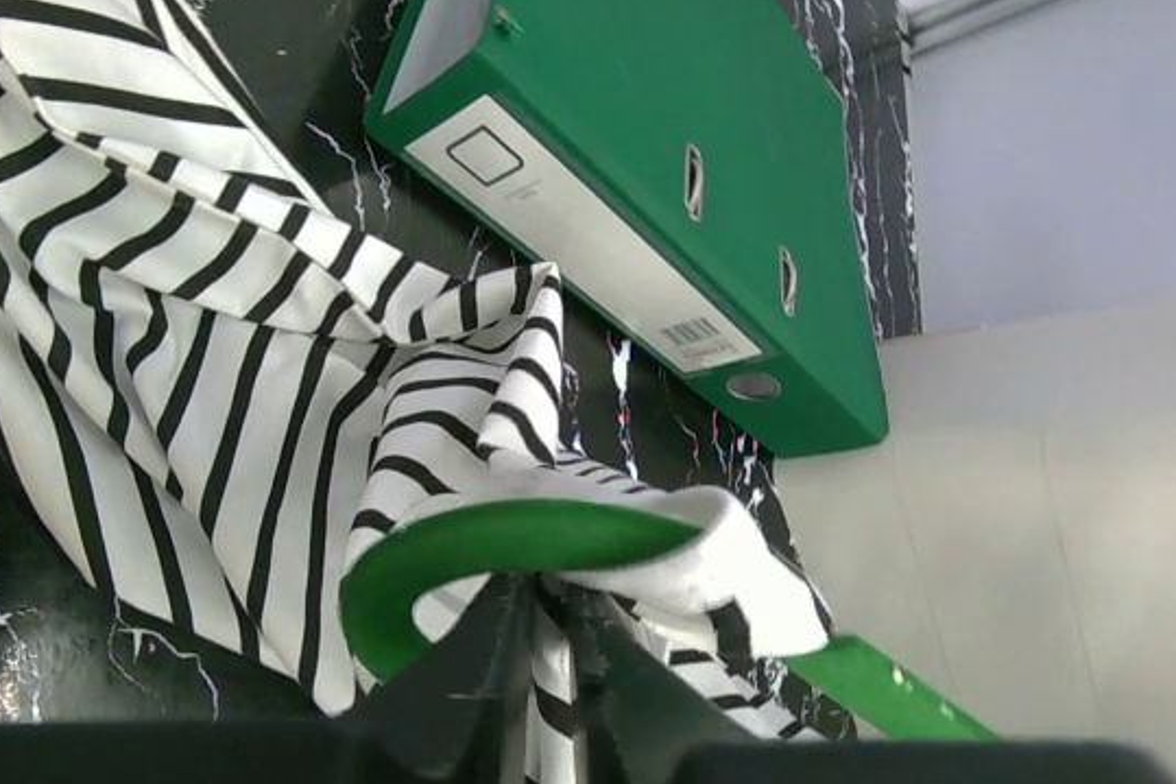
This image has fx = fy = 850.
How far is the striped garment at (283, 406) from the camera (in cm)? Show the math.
True span ≈ 13.0 cm
Edge pixels: (132, 601), (403, 253)
Span in the image = √((403 − 132)² + (601 − 253)²) = 441 px
Depth = focal length × true span / span in the image = 850 × 13.0 / 441 = 25.1 cm
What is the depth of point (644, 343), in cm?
42.7
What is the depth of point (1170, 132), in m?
0.661
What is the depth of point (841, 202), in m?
0.530
